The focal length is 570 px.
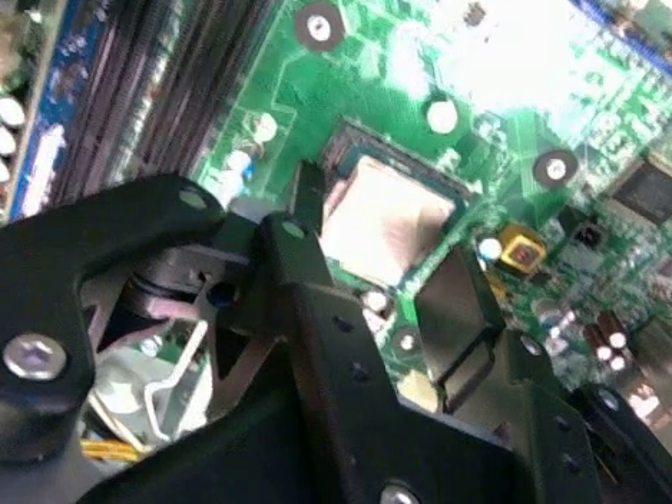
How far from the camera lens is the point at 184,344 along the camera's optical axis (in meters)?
0.194

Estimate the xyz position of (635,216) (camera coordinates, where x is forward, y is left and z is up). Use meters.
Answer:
(0.167, -0.089, 0.010)

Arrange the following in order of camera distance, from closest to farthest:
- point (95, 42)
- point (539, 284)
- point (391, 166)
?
1. point (95, 42)
2. point (391, 166)
3. point (539, 284)

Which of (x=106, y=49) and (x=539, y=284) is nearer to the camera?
(x=106, y=49)

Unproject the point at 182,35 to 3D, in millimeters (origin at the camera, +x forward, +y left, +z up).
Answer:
(137, 37, 52)

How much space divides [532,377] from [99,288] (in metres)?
0.082

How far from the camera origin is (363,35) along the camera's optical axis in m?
0.139

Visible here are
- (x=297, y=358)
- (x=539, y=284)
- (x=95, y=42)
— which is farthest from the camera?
(x=539, y=284)

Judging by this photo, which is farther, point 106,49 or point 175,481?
point 106,49

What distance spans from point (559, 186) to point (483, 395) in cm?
7.6

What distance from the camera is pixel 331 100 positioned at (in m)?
0.148

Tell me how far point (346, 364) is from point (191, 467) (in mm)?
26

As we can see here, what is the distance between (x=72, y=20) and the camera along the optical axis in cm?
11.1

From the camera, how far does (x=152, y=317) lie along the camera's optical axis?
0.112 metres

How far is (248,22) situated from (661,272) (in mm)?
145

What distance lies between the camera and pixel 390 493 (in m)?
0.065

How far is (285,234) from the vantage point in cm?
11.2

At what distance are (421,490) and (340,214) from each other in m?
0.103

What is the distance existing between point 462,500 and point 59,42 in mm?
108

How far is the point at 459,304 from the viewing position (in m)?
0.138

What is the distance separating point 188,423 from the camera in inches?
7.76

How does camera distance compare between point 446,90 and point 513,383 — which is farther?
point 446,90

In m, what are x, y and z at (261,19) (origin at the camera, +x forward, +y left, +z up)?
(0.135, 0.018, 0.055)
